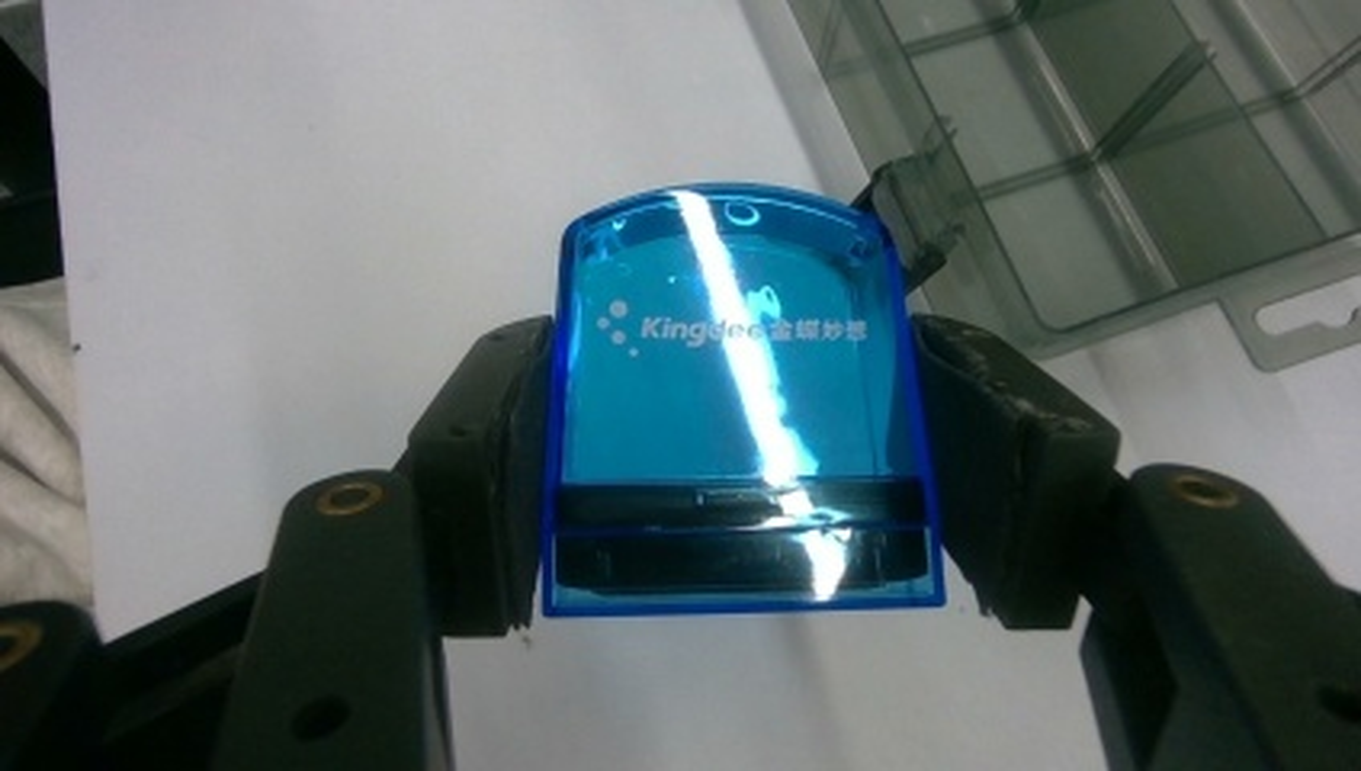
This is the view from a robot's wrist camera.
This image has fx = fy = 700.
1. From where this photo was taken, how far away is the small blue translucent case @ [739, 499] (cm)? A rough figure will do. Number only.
8
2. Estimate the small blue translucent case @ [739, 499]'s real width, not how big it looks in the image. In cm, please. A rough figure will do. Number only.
4
